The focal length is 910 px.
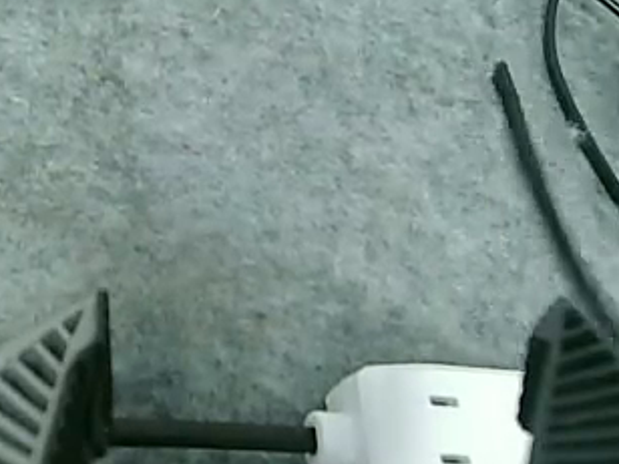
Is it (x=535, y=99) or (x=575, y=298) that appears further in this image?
(x=535, y=99)

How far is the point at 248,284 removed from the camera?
0.722 feet

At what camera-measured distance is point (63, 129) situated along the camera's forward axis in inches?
8.64

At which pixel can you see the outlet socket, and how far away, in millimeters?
(431, 442), 196 millimeters

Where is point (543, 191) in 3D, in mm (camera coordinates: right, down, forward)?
(68, -12, 275)

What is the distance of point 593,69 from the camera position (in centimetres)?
31.9

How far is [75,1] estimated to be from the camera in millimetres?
242

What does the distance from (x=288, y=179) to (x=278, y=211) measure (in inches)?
0.44

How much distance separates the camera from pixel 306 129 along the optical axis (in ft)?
0.829

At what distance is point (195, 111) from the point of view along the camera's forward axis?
0.786ft

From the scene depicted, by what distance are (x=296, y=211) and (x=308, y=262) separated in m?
0.014

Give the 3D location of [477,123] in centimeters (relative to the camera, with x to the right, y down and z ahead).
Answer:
(5.1, -3.3, 28.1)

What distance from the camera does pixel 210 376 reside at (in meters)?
0.205

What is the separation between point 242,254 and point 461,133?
89 mm

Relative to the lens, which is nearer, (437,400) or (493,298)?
(437,400)

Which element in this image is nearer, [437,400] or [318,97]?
[437,400]

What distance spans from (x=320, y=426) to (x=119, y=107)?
0.313 ft

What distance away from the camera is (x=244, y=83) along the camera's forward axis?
25.2cm
